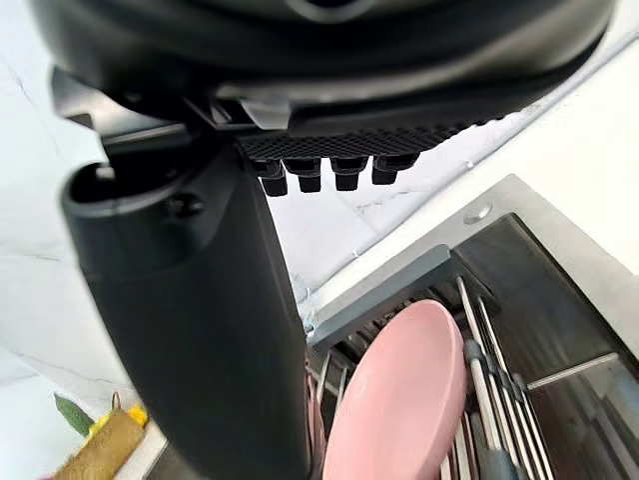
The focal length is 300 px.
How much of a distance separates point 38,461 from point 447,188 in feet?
4.137

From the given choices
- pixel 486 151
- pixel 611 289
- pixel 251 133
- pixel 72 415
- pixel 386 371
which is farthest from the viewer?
pixel 72 415

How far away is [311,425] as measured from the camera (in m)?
0.080

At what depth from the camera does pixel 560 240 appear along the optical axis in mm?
189

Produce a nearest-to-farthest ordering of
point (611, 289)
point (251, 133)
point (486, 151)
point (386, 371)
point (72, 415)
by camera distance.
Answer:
1. point (251, 133)
2. point (611, 289)
3. point (386, 371)
4. point (486, 151)
5. point (72, 415)

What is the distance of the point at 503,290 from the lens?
0.264 metres

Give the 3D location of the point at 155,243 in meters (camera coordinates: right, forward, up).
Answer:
(-0.026, 0.046, 0.000)

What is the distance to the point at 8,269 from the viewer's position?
663mm

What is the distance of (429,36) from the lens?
0.043 meters

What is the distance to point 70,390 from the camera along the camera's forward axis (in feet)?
2.920

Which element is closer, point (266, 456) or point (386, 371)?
point (266, 456)

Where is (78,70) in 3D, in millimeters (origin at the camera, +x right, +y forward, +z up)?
(-39, 47, 27)

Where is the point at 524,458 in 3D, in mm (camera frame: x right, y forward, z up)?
(105, 159, -114)

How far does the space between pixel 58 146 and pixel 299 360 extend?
60.5 centimetres

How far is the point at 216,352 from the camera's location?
56 mm

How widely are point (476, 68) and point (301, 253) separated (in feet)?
1.556

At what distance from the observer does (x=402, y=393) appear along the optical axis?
241mm

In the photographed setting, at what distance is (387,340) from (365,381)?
0.160ft

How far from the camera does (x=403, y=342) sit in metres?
0.269

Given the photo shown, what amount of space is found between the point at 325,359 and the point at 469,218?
0.742ft

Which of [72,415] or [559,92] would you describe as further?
[72,415]

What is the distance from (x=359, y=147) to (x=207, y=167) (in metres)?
0.038

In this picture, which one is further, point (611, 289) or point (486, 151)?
point (486, 151)
